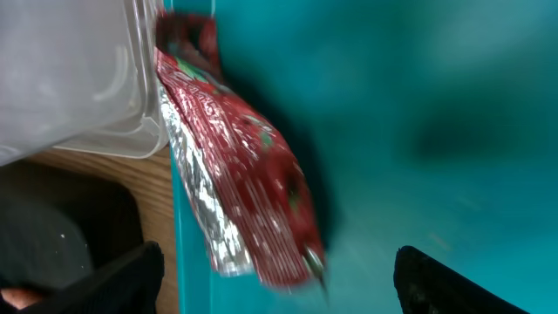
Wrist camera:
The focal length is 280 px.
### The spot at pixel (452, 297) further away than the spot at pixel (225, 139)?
no

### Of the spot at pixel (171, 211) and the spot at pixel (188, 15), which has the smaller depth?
the spot at pixel (188, 15)

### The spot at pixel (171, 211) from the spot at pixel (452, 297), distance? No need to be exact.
17cm

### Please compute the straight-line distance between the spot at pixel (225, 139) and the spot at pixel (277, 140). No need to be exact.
2cm

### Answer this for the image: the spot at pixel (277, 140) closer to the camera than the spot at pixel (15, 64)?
yes

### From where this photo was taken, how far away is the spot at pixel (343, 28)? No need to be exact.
12cm

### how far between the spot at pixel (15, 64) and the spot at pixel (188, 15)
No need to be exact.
15cm

